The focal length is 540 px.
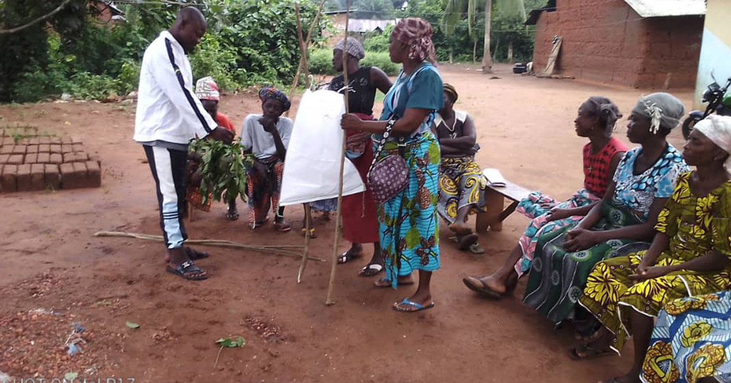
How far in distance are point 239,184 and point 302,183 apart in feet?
2.58

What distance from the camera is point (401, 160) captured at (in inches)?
121

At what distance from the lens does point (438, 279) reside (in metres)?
3.79

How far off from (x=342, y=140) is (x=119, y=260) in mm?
1919

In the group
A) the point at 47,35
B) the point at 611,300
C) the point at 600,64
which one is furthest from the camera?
the point at 600,64

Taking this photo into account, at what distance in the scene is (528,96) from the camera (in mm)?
14656

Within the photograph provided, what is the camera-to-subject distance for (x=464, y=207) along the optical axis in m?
4.38

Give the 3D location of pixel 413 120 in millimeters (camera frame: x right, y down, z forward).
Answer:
(260, -386, 2918)

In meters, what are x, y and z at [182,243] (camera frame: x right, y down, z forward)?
(-1.25, 0.35, 3.67)

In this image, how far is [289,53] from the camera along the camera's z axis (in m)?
15.3

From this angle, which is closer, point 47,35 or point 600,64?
point 47,35

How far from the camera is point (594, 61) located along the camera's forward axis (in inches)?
707

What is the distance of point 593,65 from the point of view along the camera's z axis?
18000 mm

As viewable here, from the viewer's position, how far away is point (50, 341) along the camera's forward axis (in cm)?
271

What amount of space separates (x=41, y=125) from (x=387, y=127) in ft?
25.3

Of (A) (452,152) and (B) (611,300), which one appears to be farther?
(A) (452,152)

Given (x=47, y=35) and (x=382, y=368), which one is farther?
(x=47, y=35)

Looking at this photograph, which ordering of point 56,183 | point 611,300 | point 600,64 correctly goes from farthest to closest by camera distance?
point 600,64, point 56,183, point 611,300

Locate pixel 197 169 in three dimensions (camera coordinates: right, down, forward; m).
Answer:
(-1.36, -0.18, 4.36)

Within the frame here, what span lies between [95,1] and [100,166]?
244 inches

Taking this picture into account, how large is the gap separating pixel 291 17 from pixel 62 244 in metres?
12.2

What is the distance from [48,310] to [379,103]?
34.1ft

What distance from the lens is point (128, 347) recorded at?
8.95 feet
